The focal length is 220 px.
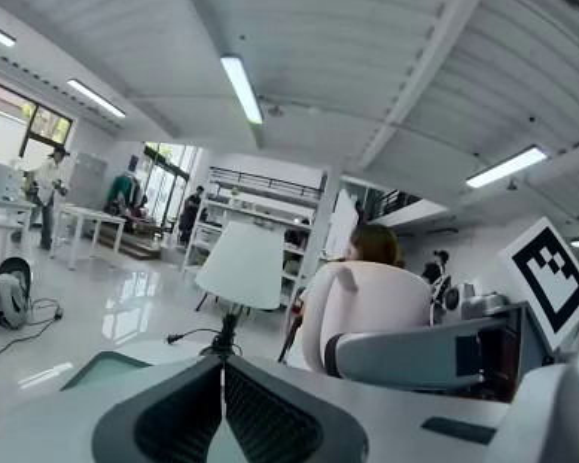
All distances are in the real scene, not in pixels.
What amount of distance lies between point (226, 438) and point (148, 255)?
4.21 m

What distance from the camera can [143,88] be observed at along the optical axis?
2.74m

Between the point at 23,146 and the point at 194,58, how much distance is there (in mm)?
3755

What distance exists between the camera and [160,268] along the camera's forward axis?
3369mm

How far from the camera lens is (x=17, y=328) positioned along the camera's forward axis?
2.207ft

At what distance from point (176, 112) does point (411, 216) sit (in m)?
5.81

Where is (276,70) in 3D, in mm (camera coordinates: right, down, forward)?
(-56, -1815, 2316)

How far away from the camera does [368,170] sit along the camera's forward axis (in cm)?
419.3

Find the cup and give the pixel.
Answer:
(377, 304)

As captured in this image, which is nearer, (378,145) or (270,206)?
(378,145)

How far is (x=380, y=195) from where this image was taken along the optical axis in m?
7.15

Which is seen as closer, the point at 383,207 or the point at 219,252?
the point at 219,252

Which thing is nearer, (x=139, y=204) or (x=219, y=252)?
(x=219, y=252)

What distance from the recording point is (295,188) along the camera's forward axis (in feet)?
16.36

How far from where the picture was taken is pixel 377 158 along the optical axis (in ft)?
12.66

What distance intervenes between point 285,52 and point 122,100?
306.8 cm

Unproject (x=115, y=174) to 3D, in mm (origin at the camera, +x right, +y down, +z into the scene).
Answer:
(-4050, -1472, 4275)

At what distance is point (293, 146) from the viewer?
4199 millimetres
